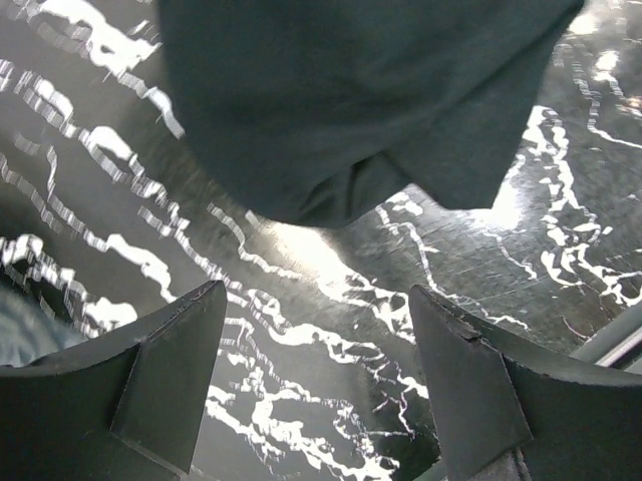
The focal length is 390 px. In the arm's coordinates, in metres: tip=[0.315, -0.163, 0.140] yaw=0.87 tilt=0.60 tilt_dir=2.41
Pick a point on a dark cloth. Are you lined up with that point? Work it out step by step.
Dark cloth: pixel (317, 105)
Going straight down, the gripper lands at: (316, 228)
Gap right in the image ≈ 0.000 m
Gap up in the image ≈ 0.075 m
Image right, in the arm's axes = (cos(yaw), sin(yaw)) = (cos(0.87), sin(0.87)) = (0.645, 0.764)
Image up, in the arm's axes = (-sin(yaw), cos(yaw)) = (-0.764, 0.645)
Move = gap right × image right + gap up × image up = 0.000 × (0.645, 0.764) + 0.075 × (-0.764, 0.645) = (-0.057, 0.048) m
Target = tip + move = (0.315, -0.163) + (-0.057, 0.048) = (0.258, -0.115) m
Length of the move = √((-0.057)² + 0.048²) = 0.075 m
Lined up (within 0.02 m)? 0.075 ≥ 0.02, so no
